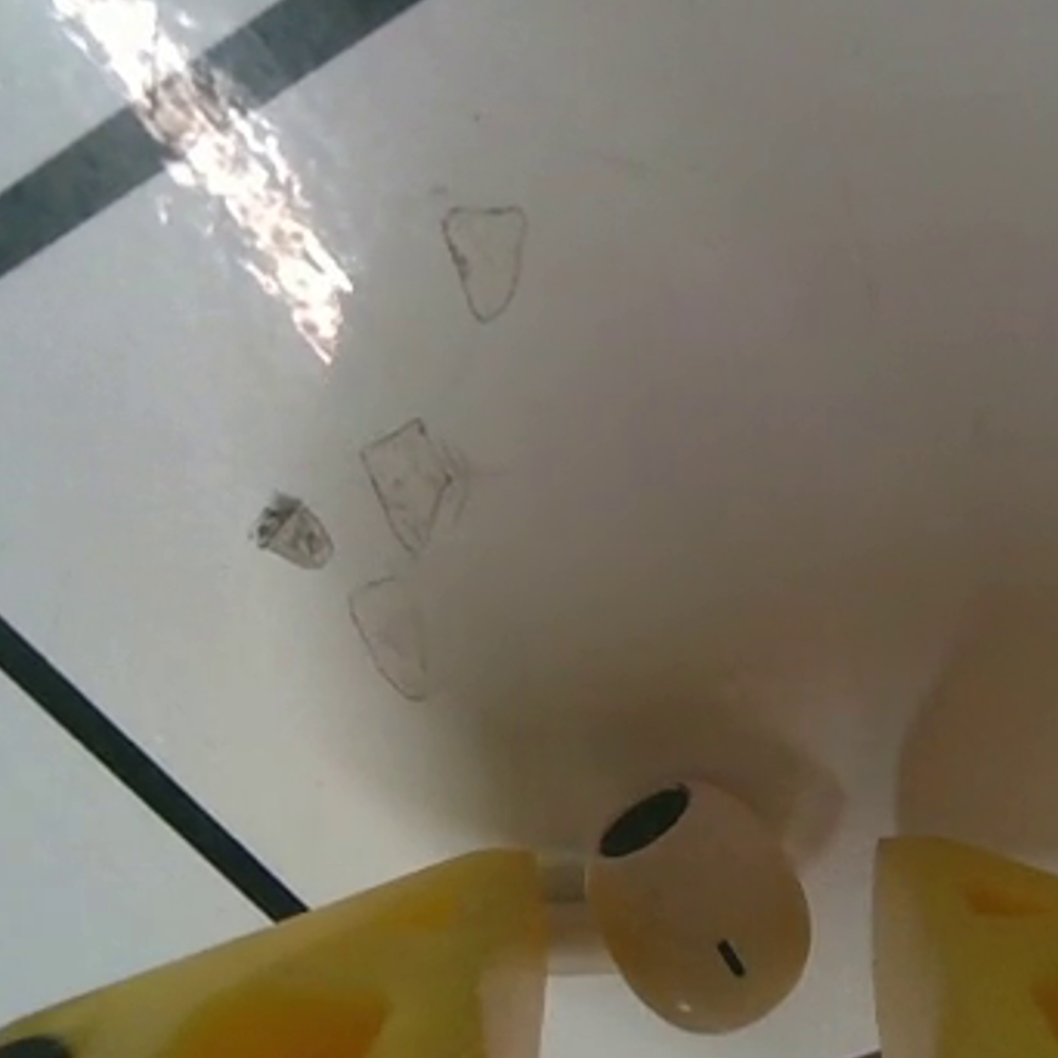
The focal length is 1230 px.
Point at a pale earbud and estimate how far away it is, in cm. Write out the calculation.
Location: (694, 901)
Edge pixels: (614, 823), (785, 994)
Size in the image = √((785 - 614)² + (994 - 823)²) = 242 px
Actual size ≈ 1.8 cm
Distance = focal length × actual size / size in the image = 1230 × 1.8 / 242 = 9.1 cm
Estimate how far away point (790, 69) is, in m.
0.068
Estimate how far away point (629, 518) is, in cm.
8.3
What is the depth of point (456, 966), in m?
0.071
